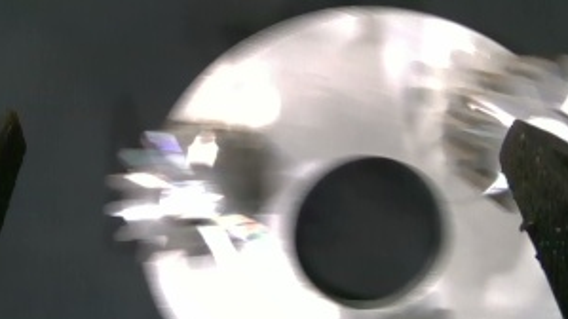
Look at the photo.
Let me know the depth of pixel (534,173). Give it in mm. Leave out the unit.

119

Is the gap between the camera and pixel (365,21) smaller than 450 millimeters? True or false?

True

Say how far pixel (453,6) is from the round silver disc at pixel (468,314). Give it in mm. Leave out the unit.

98

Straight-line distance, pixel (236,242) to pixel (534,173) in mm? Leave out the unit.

80

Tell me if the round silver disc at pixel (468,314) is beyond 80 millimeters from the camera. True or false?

True

